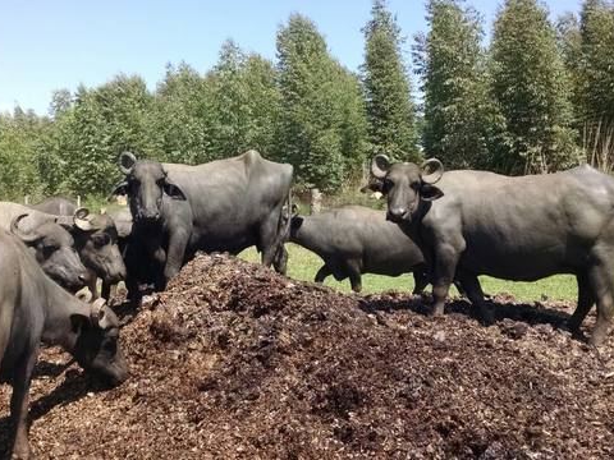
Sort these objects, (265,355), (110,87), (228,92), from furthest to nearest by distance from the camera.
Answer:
(110,87) > (228,92) > (265,355)

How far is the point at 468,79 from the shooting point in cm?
3446

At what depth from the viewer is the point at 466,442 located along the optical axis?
18.2 ft

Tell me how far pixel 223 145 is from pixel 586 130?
65.8 ft

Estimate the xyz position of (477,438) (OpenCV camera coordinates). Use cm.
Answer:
(127, 155, 555)

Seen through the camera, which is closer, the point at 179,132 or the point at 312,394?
the point at 312,394

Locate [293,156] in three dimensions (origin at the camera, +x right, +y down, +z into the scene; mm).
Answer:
(-727, -3957, 39900)

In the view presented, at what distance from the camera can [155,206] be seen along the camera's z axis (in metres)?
9.51

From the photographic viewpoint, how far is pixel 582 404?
6.43 m

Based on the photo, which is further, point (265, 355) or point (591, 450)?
point (265, 355)

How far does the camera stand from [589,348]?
8.68 metres

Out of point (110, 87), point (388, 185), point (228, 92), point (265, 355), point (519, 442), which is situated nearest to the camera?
point (519, 442)

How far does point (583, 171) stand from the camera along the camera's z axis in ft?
31.4

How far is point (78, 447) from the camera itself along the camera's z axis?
6.09 meters

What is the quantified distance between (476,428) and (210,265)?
14.9 feet

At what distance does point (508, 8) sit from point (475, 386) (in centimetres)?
2822

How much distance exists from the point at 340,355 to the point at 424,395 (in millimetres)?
872

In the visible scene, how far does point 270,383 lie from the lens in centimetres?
638

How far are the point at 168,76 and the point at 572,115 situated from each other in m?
55.1

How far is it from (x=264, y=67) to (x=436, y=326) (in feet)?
197

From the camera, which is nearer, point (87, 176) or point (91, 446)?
point (91, 446)

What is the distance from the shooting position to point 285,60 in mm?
48762

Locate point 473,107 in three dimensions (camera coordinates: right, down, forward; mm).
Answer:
(7525, -5511, 33647)
